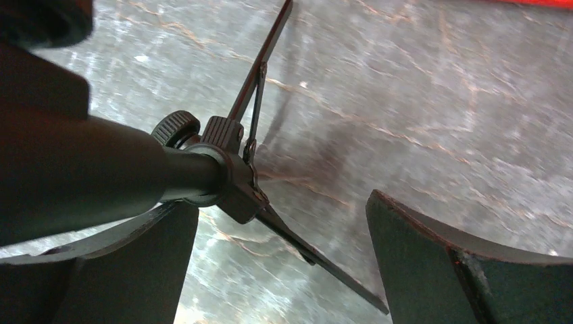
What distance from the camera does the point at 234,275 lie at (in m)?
0.174

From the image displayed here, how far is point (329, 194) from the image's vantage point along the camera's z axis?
0.561ft

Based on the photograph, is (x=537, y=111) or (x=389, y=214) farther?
(x=537, y=111)

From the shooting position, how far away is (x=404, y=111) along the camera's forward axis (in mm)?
169

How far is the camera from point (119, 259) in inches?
3.06

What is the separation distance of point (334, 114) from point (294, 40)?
5.1 cm

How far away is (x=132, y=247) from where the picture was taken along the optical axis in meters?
0.084

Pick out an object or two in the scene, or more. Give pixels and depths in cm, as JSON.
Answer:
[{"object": "small black tripod", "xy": [226, 169], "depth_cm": 11.2}]

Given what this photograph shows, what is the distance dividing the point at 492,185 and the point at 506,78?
62mm

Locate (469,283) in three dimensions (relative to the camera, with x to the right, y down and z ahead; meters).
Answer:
(0.042, 0.028, 0.066)

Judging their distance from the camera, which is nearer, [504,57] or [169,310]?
[169,310]

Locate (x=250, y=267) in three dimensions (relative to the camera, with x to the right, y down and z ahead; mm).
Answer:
(-21, 62, 173)

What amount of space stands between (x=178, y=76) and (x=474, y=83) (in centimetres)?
17.6

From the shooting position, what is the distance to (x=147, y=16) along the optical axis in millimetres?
185

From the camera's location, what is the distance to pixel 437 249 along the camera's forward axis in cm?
8.0

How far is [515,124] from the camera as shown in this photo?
0.538 ft

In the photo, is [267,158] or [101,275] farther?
[267,158]

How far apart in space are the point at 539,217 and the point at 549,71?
3.24 inches
